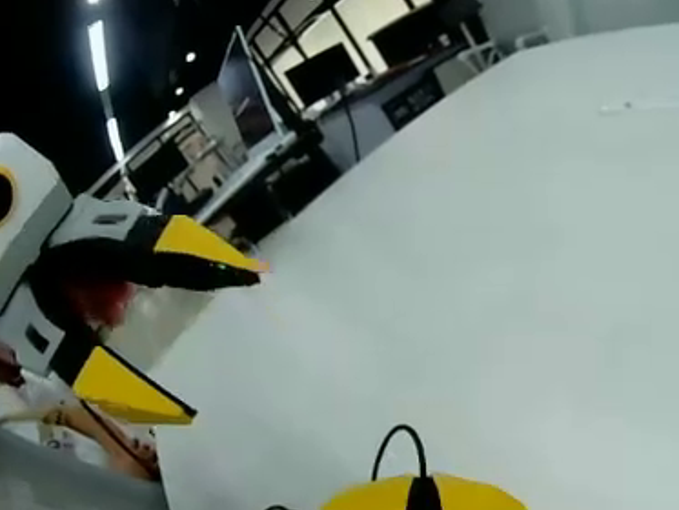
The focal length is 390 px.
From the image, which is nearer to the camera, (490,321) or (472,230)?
(490,321)

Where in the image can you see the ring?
(399,450)

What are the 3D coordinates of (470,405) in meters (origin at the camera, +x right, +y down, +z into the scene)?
(0.064, 0.076, 0.175)

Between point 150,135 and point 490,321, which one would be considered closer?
point 490,321

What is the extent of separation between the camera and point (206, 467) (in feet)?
0.870

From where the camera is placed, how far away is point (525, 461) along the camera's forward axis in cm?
13.3

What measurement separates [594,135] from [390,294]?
25.7cm

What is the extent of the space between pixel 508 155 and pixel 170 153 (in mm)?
3424

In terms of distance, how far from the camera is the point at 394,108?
6.510ft

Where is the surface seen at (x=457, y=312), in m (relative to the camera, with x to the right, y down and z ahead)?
(0.075, 0.037, 0.236)

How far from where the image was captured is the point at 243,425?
0.920 ft

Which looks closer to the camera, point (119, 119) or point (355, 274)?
point (355, 274)

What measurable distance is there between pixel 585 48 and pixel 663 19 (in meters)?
0.369

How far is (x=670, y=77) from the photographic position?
0.314 metres

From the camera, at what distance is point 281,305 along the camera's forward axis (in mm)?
410

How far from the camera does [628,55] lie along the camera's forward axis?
1.479 feet

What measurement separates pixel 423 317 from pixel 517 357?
0.083 metres

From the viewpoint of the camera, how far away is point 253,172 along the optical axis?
2.201ft
